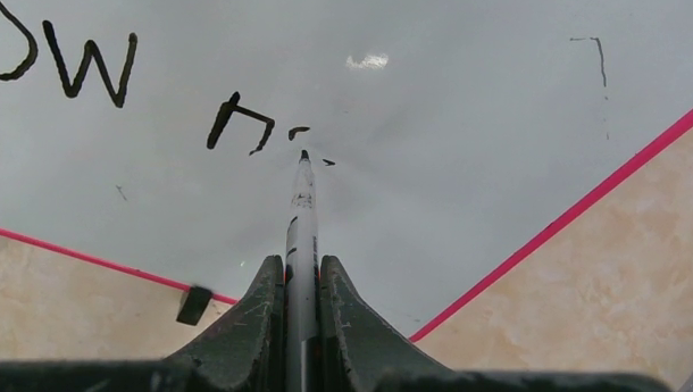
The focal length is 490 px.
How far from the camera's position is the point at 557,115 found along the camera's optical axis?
177 millimetres

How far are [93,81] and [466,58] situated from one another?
13.6cm

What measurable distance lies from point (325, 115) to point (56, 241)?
0.176 m

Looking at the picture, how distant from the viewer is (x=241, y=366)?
68 millimetres

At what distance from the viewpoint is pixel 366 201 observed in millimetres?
218

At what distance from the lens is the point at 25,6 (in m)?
0.158

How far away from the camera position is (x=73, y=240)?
257mm

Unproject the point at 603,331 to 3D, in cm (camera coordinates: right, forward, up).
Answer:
(20.1, 39.3, -10.6)

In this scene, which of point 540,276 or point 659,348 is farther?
point 659,348

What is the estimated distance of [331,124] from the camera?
0.187m

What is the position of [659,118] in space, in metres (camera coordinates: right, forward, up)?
(0.109, 0.175, 0.027)

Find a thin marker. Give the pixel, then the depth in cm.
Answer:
(303, 206), 16.4 cm

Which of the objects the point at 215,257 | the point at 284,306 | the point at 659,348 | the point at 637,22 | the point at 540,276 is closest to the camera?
the point at 284,306

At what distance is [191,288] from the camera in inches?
10.99

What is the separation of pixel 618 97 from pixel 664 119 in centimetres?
2.1

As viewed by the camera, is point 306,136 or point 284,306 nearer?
point 284,306

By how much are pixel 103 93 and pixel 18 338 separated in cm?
20.2

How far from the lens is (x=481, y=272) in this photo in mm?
250
